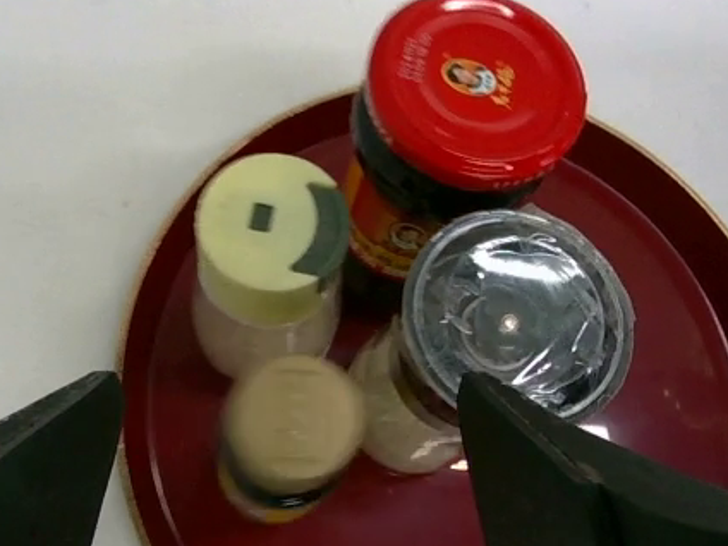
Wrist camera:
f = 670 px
Need depth of point (564, 249) from the camera. [inches] Roughly is fine. -> About 7 inches
Report the depth value at point (361, 28). [inches] Roughly is fine. -> About 15 inches
Give the depth of point (586, 188) relative to the camera. [inches] Roughly is fine. -> About 14 inches
What's the camera's distance to point (109, 260) (inches)? Roughly is fine. -> About 12 inches
